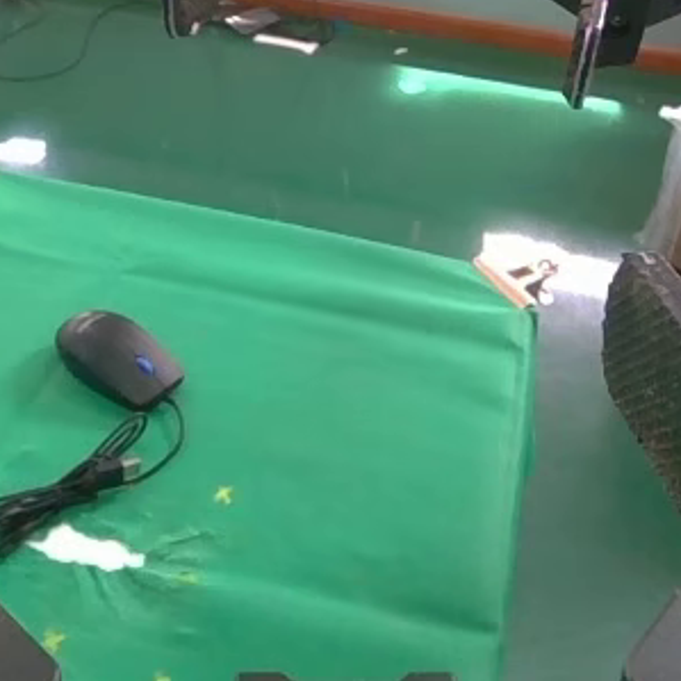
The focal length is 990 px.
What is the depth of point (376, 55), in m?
3.15
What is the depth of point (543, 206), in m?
2.44
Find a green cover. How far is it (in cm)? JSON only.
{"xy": [322, 527], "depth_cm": 62.6}
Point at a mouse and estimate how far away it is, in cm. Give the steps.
Pixel: (115, 356)
Edge pixels: (89, 386), (145, 330)
Size in pixels = sqrt((145 - 89)^2 + (386 - 330)^2) = 79 px
Physical size: about 5.7 cm
Distance from the camera = focal length * physical size / size in pixels = 990 * 5.7 / 79 = 71.4 cm
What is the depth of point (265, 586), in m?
0.59
